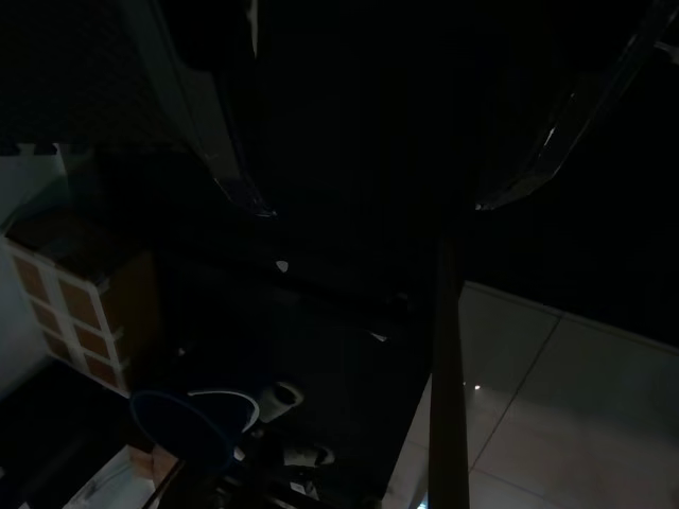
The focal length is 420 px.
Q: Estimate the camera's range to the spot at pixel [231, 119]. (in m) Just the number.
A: 0.073
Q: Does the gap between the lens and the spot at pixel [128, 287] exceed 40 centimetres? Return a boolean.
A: True
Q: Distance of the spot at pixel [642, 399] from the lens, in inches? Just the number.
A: 34.2
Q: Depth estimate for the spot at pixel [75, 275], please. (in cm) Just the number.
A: 84.3
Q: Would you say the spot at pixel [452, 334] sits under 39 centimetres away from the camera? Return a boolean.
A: False
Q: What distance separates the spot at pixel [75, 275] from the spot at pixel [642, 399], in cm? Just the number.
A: 117.0
